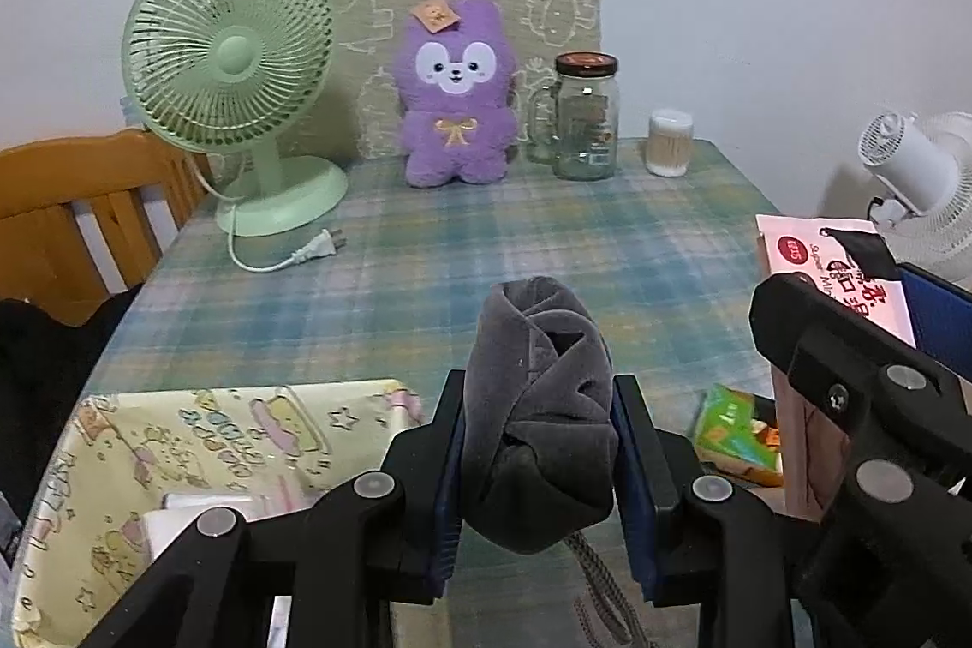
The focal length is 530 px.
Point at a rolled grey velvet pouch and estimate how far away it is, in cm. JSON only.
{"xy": [540, 406], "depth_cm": 9.8}
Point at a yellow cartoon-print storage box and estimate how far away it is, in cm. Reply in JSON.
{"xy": [129, 475], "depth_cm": 21.7}
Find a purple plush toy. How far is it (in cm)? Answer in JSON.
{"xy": [456, 98], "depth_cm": 56.2}
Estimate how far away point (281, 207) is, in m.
0.539
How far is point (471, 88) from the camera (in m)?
0.565
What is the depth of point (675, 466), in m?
0.085
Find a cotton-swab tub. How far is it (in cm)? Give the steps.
Location: (670, 142)
Opposite edges: (663, 177), (675, 110)
Size in pixels = √((675 − 663)² + (177 − 110)²) = 68 px
Real size ≈ 8.3 cm
Distance = focal length × real size / size in pixels = 530 × 8.3 / 68 = 64.7 cm
